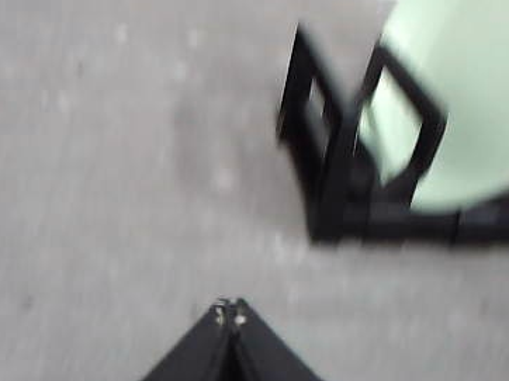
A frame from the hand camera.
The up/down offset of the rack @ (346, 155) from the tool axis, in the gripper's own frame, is 24 millimeters down.
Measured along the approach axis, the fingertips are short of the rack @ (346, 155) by 193 millimeters.
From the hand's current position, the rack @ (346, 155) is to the right.
